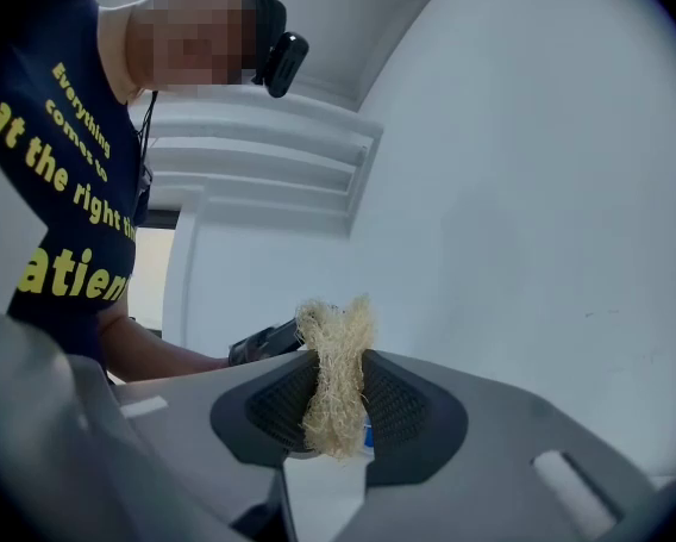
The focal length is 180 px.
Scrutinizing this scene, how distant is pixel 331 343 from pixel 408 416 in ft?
0.20

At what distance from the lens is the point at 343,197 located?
1.26 metres

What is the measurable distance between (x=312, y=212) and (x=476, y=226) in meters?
0.98

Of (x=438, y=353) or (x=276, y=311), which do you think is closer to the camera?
(x=438, y=353)

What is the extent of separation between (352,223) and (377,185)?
1.112 feet

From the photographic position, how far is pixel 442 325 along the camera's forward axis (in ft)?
1.56

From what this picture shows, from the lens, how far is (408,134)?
1.952 feet

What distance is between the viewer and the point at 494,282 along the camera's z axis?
0.33m

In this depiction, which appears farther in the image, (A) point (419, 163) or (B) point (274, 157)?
(B) point (274, 157)

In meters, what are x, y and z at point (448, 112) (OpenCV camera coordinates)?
(0.357, -0.516, 0.403)

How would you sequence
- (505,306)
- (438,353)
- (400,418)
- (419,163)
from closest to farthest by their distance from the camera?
(400,418)
(505,306)
(438,353)
(419,163)

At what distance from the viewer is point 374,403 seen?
91 millimetres

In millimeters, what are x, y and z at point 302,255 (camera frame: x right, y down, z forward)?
(-214, -93, 1075)

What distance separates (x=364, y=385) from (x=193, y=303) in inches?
42.19

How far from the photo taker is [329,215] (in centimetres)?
119.4

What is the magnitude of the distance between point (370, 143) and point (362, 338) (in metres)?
1.14

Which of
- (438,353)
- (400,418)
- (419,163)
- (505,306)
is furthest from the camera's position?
(419,163)

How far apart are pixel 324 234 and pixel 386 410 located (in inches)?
44.23

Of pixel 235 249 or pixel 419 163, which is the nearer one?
pixel 419 163

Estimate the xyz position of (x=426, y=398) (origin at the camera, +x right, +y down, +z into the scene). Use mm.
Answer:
(32, 47, 54)

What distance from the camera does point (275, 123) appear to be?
2.558 ft

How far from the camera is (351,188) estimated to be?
46.17 inches

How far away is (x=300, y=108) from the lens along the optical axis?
2.190 ft
